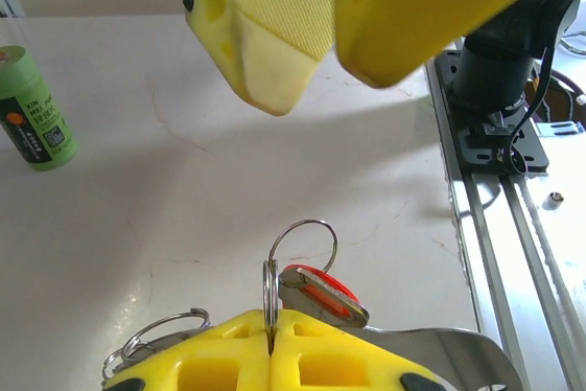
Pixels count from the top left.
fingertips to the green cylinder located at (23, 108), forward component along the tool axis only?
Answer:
27.2 cm
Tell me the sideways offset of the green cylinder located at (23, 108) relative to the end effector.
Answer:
21.2 cm left
